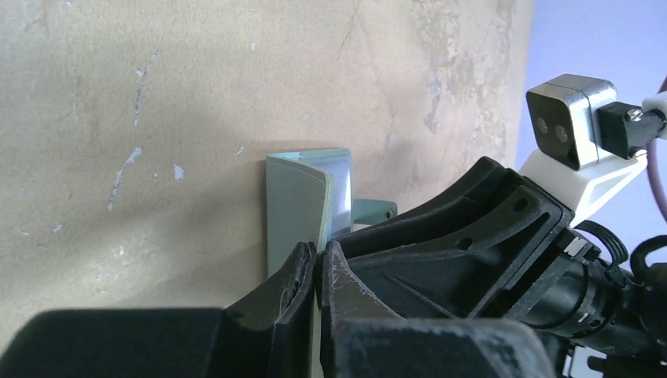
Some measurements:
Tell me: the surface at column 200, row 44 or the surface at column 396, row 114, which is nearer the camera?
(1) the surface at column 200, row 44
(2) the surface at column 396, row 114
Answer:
(1) the surface at column 200, row 44
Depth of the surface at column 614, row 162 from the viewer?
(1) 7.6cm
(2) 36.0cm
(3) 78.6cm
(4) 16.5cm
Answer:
(4) 16.5cm
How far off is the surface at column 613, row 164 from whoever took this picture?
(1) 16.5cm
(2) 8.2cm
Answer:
(1) 16.5cm
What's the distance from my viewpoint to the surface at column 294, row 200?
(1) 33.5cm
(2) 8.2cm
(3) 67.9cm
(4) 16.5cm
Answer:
(4) 16.5cm
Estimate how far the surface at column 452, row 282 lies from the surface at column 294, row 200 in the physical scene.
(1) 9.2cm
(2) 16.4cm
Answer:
(1) 9.2cm
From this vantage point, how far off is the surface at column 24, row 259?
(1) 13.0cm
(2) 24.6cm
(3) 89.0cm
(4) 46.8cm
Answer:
(1) 13.0cm
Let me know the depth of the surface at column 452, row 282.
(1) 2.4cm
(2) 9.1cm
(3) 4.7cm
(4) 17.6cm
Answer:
(4) 17.6cm
